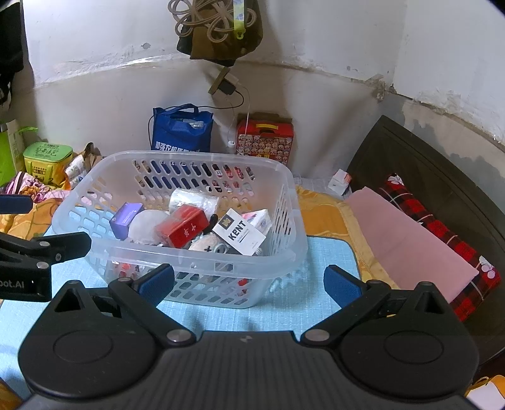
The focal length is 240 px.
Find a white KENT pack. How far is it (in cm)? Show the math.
Position in the image: (238, 233)
Opposite edges: (220, 218), (258, 248)
Span in the image = √((258 - 220)² + (248 - 218)²) = 48 px
Physical span ≈ 5.5 cm
Depth = focal length × physical span / span in the image = 240 × 5.5 / 48 = 27.5 cm
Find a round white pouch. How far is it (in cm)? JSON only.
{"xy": [145, 225], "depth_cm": 28.7}
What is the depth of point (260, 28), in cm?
59.0
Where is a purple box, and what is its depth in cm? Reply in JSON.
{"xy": [125, 218], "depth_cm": 31.6}
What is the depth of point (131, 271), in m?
0.229
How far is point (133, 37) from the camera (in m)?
0.655
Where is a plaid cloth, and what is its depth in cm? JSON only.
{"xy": [442, 227], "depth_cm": 60.5}
